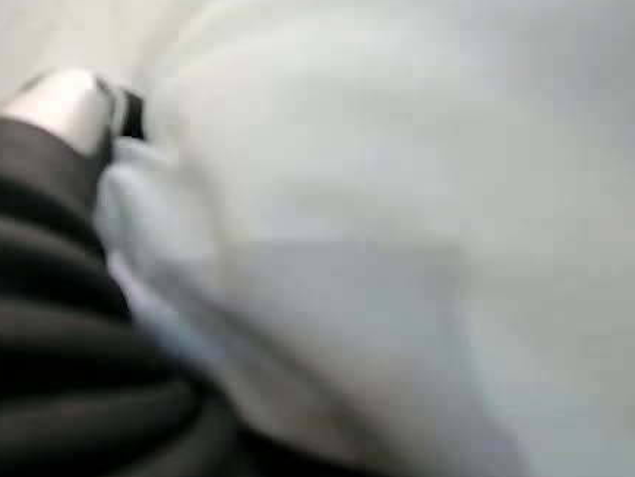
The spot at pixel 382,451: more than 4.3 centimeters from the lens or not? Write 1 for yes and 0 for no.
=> 1
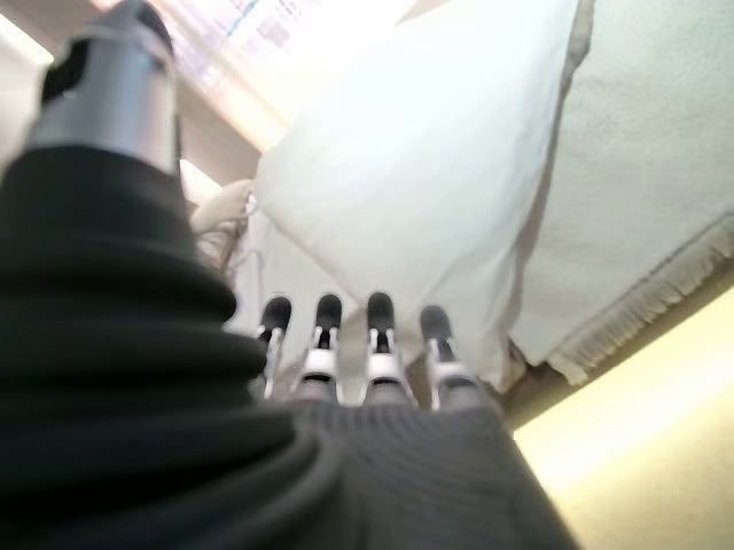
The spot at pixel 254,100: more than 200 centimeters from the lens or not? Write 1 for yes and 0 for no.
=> 1
